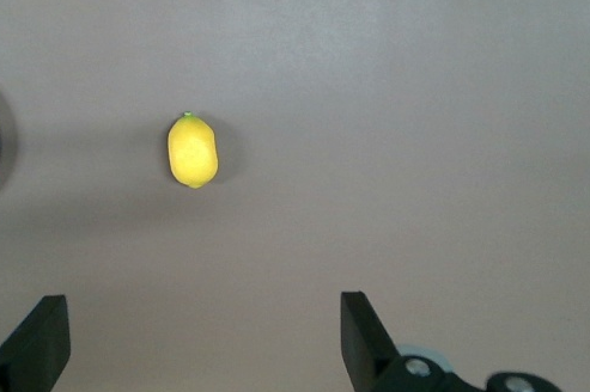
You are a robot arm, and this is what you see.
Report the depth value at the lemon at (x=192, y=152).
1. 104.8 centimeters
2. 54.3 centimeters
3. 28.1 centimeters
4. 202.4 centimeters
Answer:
2
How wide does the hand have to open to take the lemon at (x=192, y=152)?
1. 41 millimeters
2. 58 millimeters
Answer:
2
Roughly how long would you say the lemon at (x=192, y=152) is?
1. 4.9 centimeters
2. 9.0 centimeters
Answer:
2
